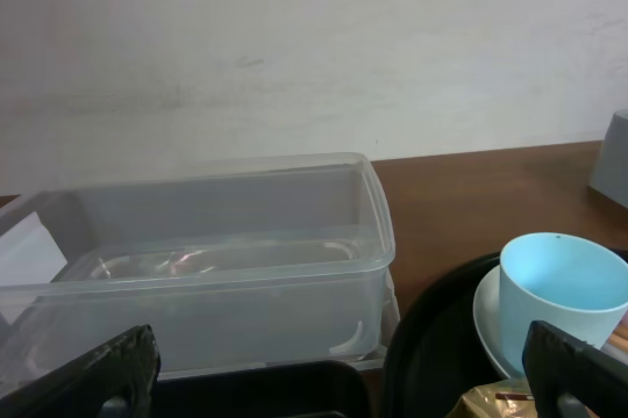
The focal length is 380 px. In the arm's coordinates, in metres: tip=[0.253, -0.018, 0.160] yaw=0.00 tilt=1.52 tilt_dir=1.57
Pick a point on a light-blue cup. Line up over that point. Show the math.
Light-blue cup: pixel (569, 282)
Spot straight below the gripper: below the image
Gap right in the image ≈ 0.157 m
Gap up in the image ≈ 0.141 m
Image right, in the arm's axes = (cos(yaw), sin(yaw)) = (cos(0.00), sin(0.00)) = (1.000, 0.000)
Image up, in the arm's axes = (-sin(yaw), cos(yaw)) = (0.000, 1.000)
Move = gap right * image right + gap up * image up = 0.157 * (1.000, 0.000) + 0.141 * (0.000, 1.000) = (0.157, 0.141) m
Target = tip + move = (0.253, -0.018) + (0.157, 0.141) = (0.410, 0.123) m
Length of the move = sqrt(0.157^2 + 0.141^2) = 0.211 m
Lined up before moving (within 0.02 m)? 0.211 >= 0.02, so no
